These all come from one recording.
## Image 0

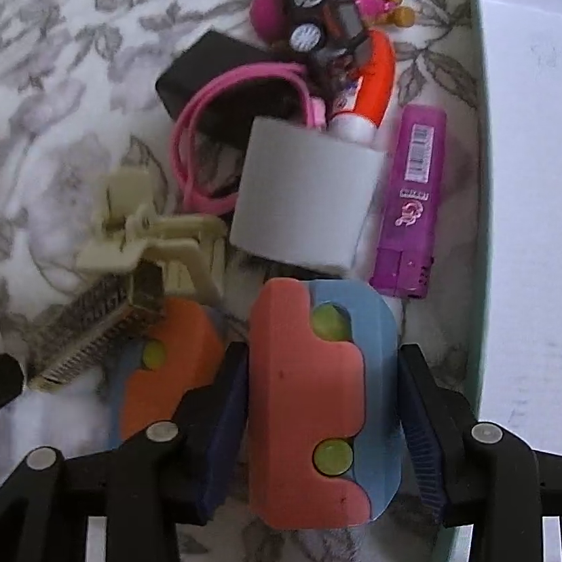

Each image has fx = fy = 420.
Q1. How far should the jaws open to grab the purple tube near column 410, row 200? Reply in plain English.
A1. 2.0 cm

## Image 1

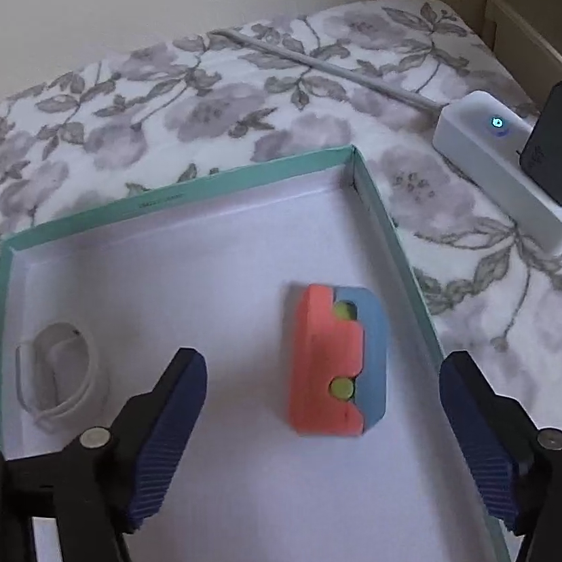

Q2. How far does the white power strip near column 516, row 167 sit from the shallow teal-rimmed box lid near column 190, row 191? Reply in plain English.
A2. About 19.1 cm.

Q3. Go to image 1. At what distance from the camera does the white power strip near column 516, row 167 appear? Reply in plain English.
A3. The white power strip near column 516, row 167 sits about 22.5 cm away.

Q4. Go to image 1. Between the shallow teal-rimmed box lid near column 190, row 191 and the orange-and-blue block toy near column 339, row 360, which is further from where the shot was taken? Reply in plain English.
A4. It would be the shallow teal-rimmed box lid.

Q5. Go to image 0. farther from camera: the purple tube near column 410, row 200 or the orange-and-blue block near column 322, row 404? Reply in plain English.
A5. It would be the purple tube.

